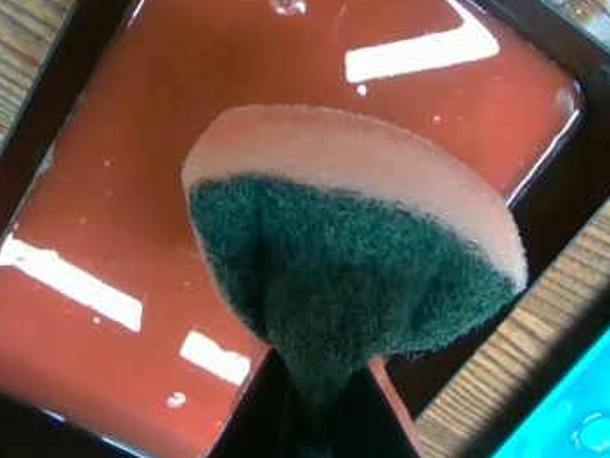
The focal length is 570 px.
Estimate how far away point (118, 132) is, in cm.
22.1
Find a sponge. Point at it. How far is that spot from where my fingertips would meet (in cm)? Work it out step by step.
Where the fingertips would meet: pixel (306, 376), depth ≈ 9.5 cm
Sponge: pixel (357, 233), depth ≈ 7.7 cm
Ahead = object depth − fingertip depth = 7.7 − 9.5 = -1.8 cm
Right of the fingertips ≈ 0.7 cm
Down from the fingertips ≈ -2.6 cm
Distance = √(ahead² + right² + down²) = √((-1.8)² + 0.7² + (-2.6)²) = 3.2 cm
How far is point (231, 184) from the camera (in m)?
0.078
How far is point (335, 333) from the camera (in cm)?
8.1
